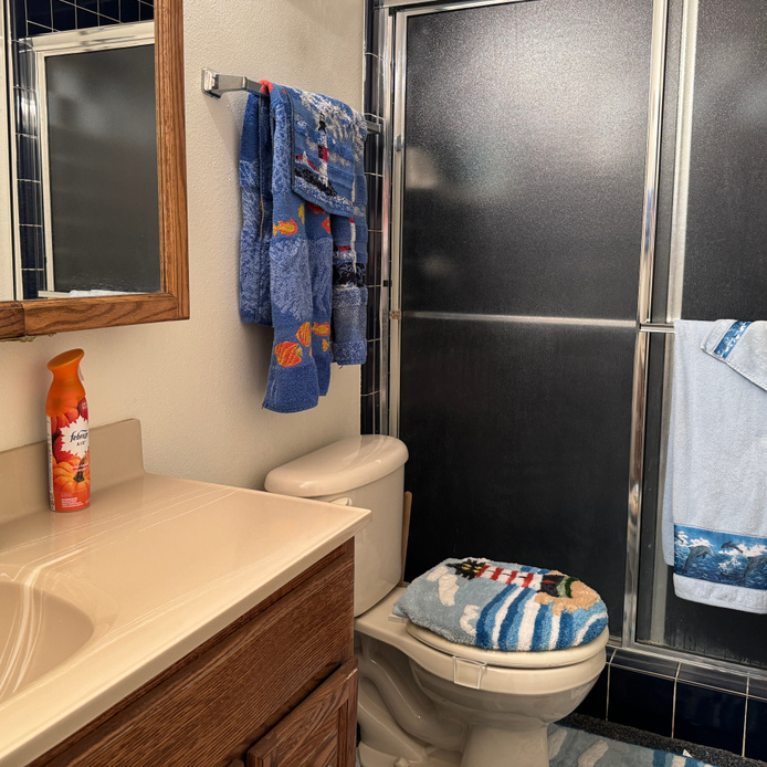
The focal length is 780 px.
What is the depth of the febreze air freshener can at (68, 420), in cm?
107.0
